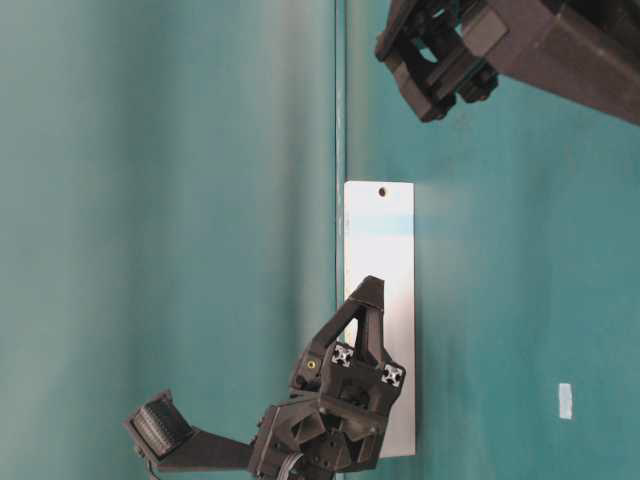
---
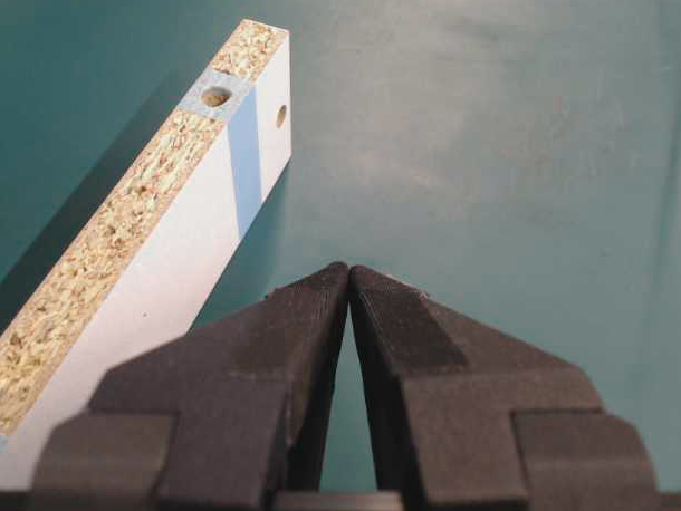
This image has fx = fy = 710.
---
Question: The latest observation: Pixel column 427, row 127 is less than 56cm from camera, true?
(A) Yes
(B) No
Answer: A

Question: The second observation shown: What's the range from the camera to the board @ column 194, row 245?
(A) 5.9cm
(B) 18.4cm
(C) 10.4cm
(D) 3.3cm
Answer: B

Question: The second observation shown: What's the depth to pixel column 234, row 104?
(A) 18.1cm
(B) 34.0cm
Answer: A

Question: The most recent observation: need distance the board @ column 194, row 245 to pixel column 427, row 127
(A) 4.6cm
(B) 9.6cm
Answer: B

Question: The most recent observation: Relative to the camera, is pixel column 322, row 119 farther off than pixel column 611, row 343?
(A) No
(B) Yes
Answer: B

